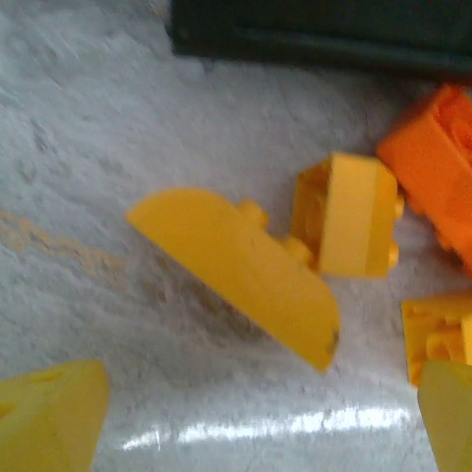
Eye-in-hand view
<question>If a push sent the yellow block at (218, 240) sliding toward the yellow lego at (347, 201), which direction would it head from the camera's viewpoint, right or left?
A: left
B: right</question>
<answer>B</answer>
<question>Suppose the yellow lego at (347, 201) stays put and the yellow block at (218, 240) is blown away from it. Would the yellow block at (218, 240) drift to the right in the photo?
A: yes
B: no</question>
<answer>B</answer>
